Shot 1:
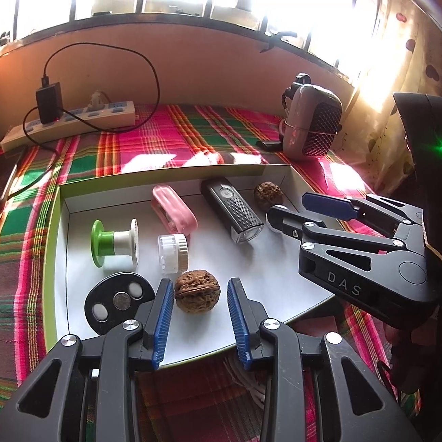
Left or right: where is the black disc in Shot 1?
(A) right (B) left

B

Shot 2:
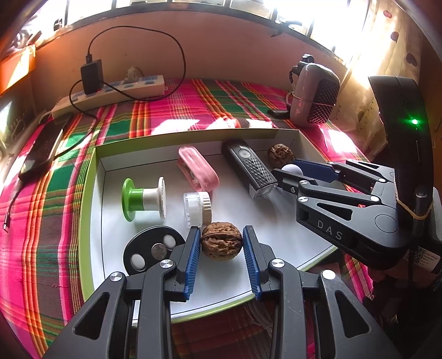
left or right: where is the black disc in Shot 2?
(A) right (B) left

B

